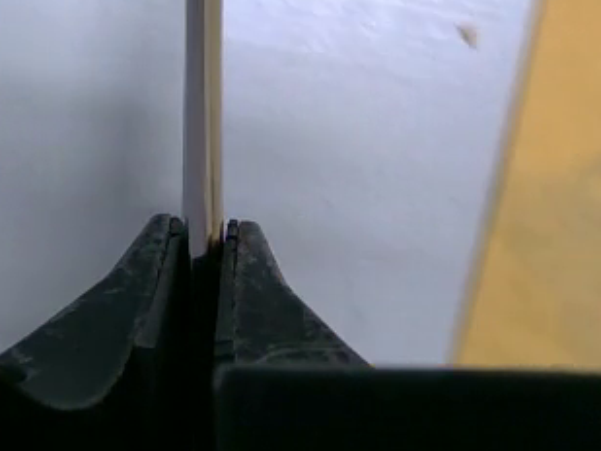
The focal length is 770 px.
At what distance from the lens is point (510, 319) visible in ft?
0.656

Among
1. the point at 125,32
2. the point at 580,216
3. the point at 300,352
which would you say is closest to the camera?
the point at 300,352

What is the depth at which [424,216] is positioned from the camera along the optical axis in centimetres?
19.1

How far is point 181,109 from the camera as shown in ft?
0.583

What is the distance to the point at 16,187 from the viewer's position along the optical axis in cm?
17.7

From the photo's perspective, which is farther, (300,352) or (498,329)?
(498,329)

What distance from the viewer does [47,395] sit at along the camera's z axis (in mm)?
68

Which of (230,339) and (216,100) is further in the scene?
(216,100)

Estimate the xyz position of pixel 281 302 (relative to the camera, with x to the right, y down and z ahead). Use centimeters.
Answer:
(-0.3, 1.0, 10.2)

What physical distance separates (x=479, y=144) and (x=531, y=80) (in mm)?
20

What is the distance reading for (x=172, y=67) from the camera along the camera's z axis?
0.575 feet

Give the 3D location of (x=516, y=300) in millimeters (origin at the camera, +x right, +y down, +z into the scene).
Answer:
(54, 18, 199)

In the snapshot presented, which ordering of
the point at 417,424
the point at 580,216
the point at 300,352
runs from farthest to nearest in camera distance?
1. the point at 580,216
2. the point at 300,352
3. the point at 417,424

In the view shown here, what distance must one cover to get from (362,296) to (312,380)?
160 mm

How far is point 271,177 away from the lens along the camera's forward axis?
184mm

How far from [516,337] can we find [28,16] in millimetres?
143

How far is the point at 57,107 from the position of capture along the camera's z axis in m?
0.174

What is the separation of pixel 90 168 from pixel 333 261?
6.3 centimetres

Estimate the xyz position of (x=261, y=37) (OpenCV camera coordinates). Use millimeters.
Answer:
(-9, -44, 176)

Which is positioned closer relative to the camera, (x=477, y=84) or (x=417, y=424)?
(x=417, y=424)

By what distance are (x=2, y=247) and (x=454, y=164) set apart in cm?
11.1

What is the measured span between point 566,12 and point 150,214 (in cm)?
11.1

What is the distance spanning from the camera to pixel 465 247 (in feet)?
0.638
